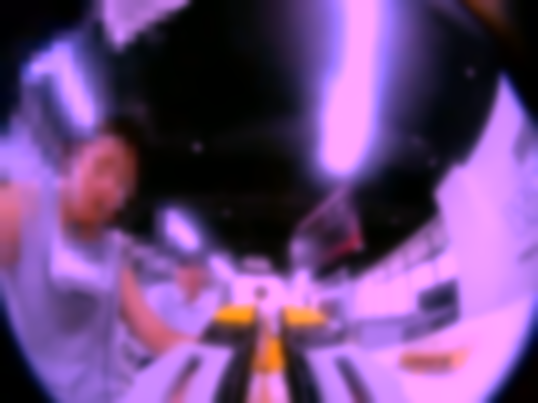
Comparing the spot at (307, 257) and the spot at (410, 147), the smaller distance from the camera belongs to the spot at (307, 257).
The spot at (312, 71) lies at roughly 1.3 m from the camera.
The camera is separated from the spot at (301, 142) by 2.1 m.
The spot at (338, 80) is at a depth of 1.4 m.
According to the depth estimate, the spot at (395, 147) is 2.0 m from the camera.
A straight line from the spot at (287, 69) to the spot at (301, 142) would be 1.0 m long.
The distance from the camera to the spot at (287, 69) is 1.3 m.
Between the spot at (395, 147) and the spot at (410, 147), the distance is 0.3 m.
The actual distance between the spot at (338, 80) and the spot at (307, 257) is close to 1.8 m.
